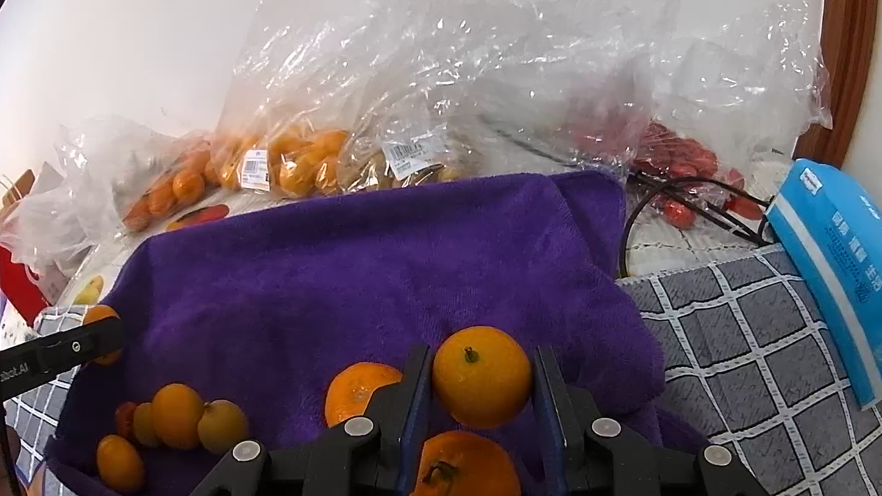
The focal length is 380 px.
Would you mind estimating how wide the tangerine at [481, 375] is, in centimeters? I'd say 2.8 cm.
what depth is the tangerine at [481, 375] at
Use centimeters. Depth: 10.0 cm.
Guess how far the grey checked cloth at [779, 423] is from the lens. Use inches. Around 5.0 in.
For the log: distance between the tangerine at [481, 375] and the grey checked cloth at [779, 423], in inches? Best guess: 6.1 in.
